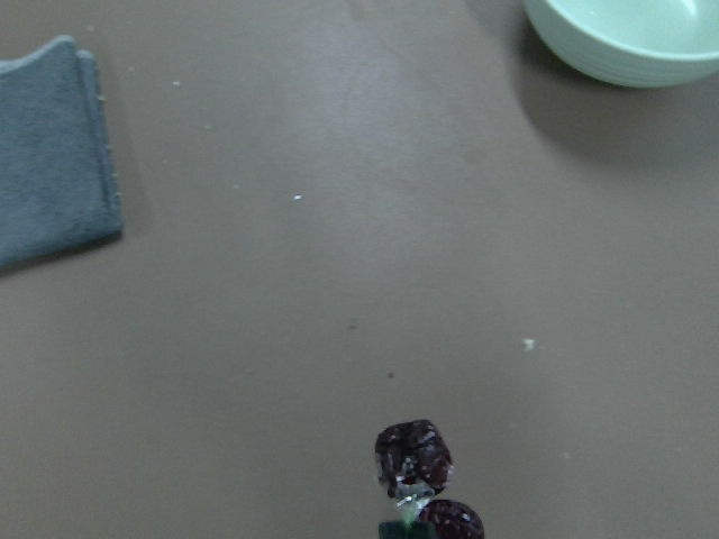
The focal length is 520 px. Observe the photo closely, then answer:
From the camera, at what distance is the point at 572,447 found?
24.0 cm

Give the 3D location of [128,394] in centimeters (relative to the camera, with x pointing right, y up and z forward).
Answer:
(-11.5, -6.3, 25.8)

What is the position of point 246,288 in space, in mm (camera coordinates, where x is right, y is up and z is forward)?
(-59, -10, 267)

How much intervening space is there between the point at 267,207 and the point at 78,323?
11.5 centimetres

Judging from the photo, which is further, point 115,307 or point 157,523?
point 115,307

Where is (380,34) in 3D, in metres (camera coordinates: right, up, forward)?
(0.011, 0.134, 0.298)

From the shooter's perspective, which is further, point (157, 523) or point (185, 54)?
point (185, 54)

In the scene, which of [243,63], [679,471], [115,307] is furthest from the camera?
[243,63]

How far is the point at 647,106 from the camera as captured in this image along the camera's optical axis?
0.277m

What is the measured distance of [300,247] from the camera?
0.271 metres

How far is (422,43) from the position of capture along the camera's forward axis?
294 mm

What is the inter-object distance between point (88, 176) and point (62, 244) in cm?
3.8

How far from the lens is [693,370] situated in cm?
24.4

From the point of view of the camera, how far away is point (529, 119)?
27.9cm

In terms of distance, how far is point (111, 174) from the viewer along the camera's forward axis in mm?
283

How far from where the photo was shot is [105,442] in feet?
0.832

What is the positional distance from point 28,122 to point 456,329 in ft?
0.846

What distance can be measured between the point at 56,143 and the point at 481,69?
0.775 ft

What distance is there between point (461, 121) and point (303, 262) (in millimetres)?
114

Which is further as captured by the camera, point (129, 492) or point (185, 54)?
point (185, 54)

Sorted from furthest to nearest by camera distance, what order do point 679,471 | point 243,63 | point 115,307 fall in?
1. point 243,63
2. point 115,307
3. point 679,471

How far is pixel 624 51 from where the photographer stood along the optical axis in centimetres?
22.2

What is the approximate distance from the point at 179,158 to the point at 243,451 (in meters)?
0.159
